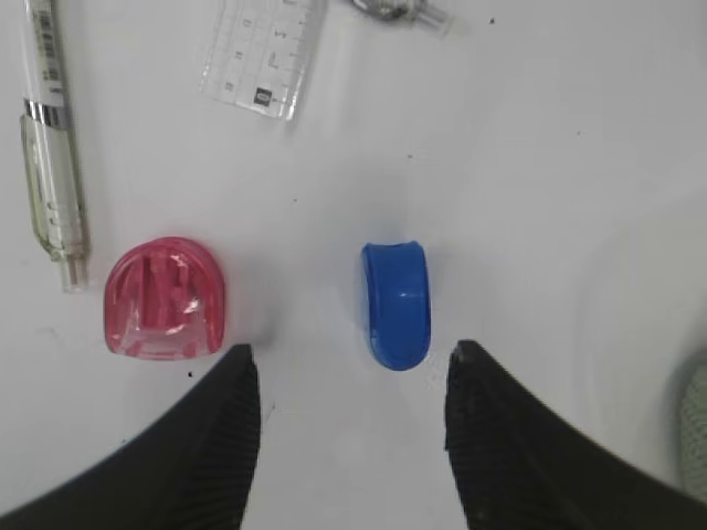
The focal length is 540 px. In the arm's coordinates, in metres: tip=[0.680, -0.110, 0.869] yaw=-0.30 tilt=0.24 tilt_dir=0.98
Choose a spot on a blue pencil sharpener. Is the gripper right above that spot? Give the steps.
Blue pencil sharpener: at (397, 304)
Where the gripper would land: (331, 273)
Error right in the image ≈ 0.018 m
Error up in the image ≈ -0.001 m
Image right, in the arm's axes = (cos(yaw), sin(yaw)) = (cos(-0.30), sin(-0.30)) = (0.955, -0.296)
Image up, in the arm's axes = (-sin(yaw), cos(yaw)) = (0.296, 0.955)
Move = error right · image right + error up · image up = 0.018 · (0.955, -0.296) + (-0.001) · (0.296, 0.955) = (0.017, -0.006) m
New position = tip + move = (0.680, -0.110) + (0.017, -0.006) = (0.697, -0.116) m
Length of the move = √(0.017² + (-0.006)²) = 0.018 m
Lined up (within 0.02 m)? 0.018 < 0.02, so yes
